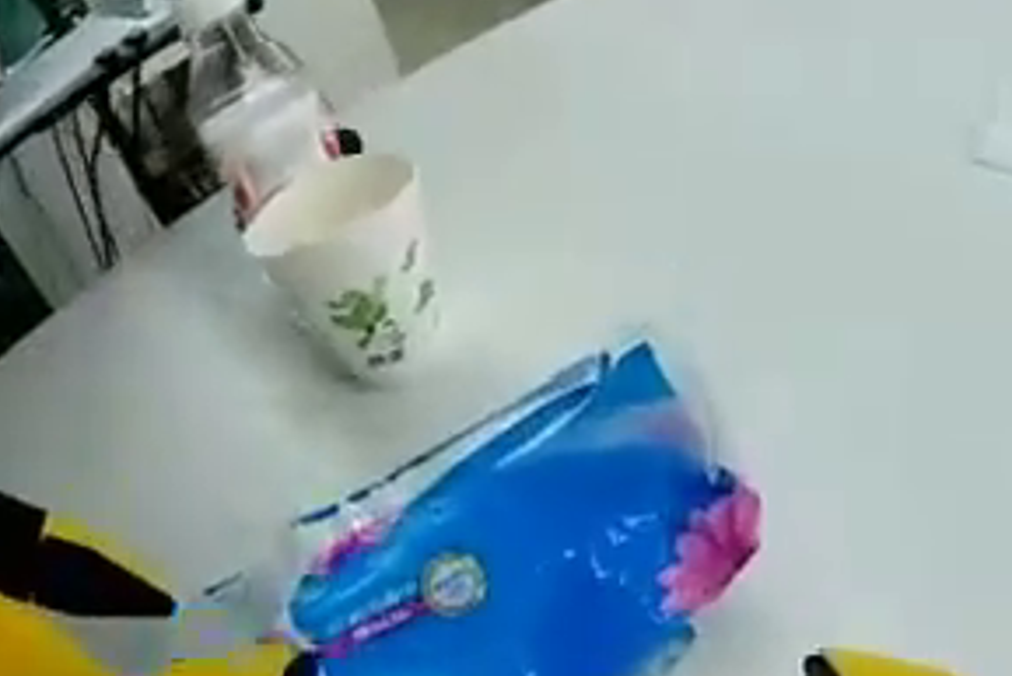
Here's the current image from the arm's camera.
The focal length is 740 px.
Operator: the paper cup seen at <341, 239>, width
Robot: 2.4 inches
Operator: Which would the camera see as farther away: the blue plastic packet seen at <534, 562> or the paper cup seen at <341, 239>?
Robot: the paper cup
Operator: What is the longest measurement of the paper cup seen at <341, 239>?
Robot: 3.7 inches
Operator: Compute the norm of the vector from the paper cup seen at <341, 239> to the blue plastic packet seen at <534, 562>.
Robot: 5.4 inches
